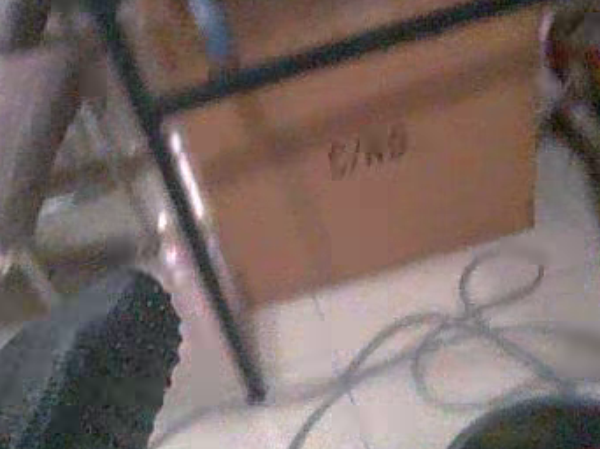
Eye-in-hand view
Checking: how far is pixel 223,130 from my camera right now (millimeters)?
913 mm
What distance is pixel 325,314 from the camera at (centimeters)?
107.8 cm
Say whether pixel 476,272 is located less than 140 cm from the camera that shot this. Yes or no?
Yes
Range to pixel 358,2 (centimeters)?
85.2 cm
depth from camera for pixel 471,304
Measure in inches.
40.8 in
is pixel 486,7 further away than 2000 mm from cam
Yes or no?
No
